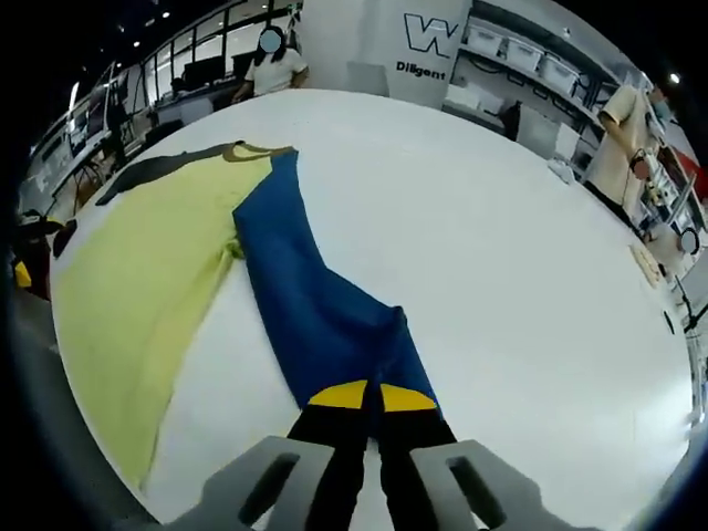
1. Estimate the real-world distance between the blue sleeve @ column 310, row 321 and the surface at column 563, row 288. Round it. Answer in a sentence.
The distance separating the blue sleeve @ column 310, row 321 and the surface at column 563, row 288 is roughly 29 centimetres.
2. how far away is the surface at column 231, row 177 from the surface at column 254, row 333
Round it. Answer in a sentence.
The 3D distance between the surface at column 254, row 333 and the surface at column 231, row 177 comes to 23 centimetres.
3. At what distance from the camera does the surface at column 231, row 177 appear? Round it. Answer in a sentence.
Looking through the camera, the surface at column 231, row 177 is about 25 centimetres away.
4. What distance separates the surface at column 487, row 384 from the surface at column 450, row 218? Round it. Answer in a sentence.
Measured point to point, the surface at column 487, row 384 and the surface at column 450, row 218 are 18 centimetres apart.
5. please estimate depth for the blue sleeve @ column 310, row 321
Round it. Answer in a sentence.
The distance between the lens and the blue sleeve @ column 310, row 321 is 14 centimetres.
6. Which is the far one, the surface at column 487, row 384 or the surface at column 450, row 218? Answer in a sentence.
Comparing the surface at column 450, row 218 and the surface at column 487, row 384, the more distant object is the surface at column 450, row 218.
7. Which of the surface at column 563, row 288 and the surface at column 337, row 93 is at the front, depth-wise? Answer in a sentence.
When the surface at column 563, row 288 and the surface at column 337, row 93 are compared by distance to the camera, the closer is the surface at column 563, row 288.
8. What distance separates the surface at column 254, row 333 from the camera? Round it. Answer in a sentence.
The estimated depth of the surface at column 254, row 333 from the camera is 15 centimetres.
